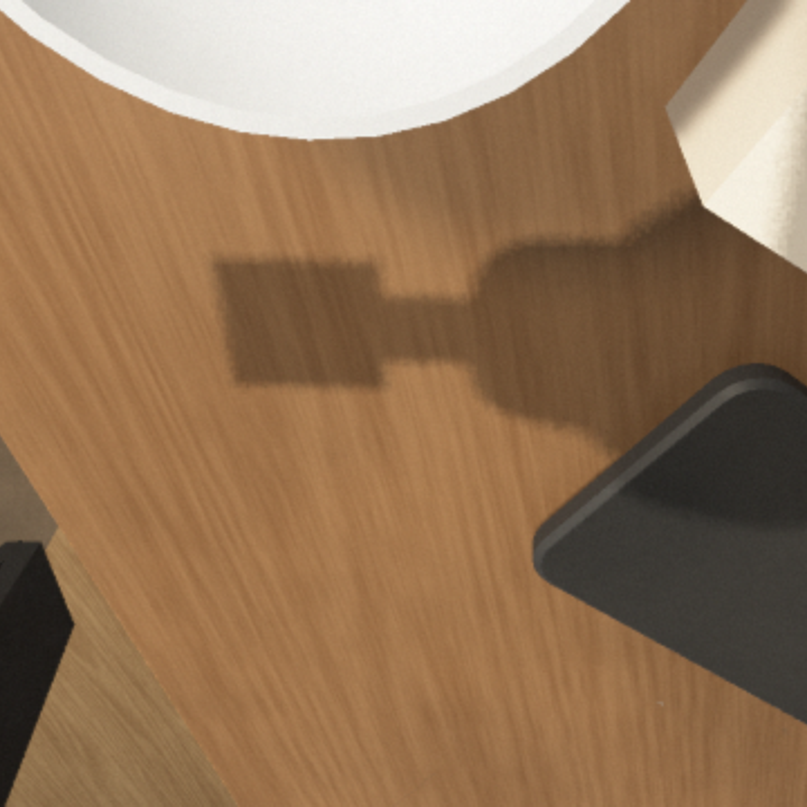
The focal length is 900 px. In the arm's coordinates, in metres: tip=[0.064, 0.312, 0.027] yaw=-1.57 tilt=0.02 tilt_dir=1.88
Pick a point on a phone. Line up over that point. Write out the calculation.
Phone: pixel (796, 557)
Spot straight below the gripper: (483, 292)
Error right in the picture ≈ 0.072 m
Error up in the picture ≈ -0.062 m
Picture right, in the arm's axes = (cos(yaw), sin(yaw)) = (cos(-1.57), sin(-1.57)) = (0.001, -1.000)
Picture up, in the arm's axes = (-sin(yaw), cos(yaw)) = (1.000, 0.001)
Move = error right · picture right + error up · picture up = 0.072 · (0.001, -1.000) + (-0.062) · (1.000, 0.001) = (-0.062, -0.072) m
Goal = tip + move = (0.064, 0.312) + (-0.062, -0.072) = (0.002, 0.240) m
Distance to move = √((-0.062)² + (-0.072)²) = 0.095 m
Lined up to begin with (within 0.02 m)? 0.095 ≥ 0.02, so no
